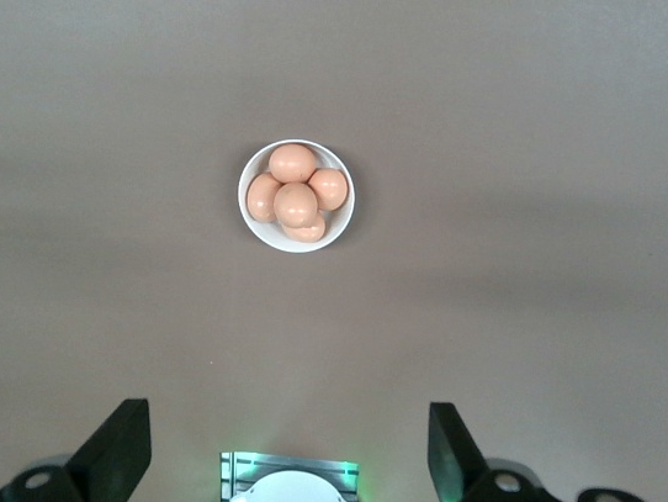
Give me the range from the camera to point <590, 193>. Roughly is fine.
From the lens, point <590, 193> is about 517 millimetres away.
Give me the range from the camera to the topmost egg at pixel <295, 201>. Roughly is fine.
From the lens, the topmost egg at pixel <295, 201> is about 456 millimetres away.
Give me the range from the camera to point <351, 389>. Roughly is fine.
From the lens, point <351, 389> is about 623 millimetres away.
